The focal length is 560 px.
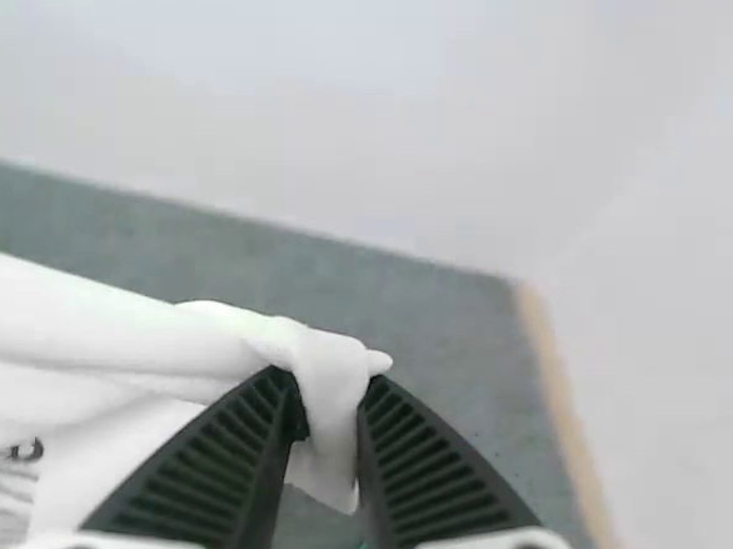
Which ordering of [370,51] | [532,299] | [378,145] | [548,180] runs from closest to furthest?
[370,51], [378,145], [548,180], [532,299]

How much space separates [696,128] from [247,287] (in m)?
0.421

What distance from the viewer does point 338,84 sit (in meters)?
0.446

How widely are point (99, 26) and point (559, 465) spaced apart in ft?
1.725

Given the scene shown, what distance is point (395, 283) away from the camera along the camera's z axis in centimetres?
57.7

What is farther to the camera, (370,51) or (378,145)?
(378,145)

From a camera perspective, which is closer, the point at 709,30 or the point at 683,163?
the point at 709,30

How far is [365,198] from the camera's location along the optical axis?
21.59 inches

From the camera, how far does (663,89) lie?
0.478 meters

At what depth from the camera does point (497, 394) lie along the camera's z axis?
1.801ft

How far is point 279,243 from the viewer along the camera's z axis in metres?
0.539

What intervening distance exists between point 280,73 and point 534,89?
0.207 meters

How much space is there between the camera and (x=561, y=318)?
2.038ft

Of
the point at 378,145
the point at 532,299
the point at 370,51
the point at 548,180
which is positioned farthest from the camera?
the point at 532,299

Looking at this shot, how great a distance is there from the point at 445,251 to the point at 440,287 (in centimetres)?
4.4

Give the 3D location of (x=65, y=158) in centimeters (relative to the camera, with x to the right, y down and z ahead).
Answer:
(-25.1, -9.7, 47.3)

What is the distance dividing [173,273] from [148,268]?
1.9 centimetres

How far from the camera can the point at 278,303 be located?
496 millimetres

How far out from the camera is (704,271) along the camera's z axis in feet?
1.594

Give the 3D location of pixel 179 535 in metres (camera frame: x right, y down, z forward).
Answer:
(-0.026, 0.037, 0.079)

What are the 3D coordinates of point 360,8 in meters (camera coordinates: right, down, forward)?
(-0.004, -0.187, 0.398)

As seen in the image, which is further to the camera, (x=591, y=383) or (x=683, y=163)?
(x=591, y=383)

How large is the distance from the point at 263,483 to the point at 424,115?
423 millimetres
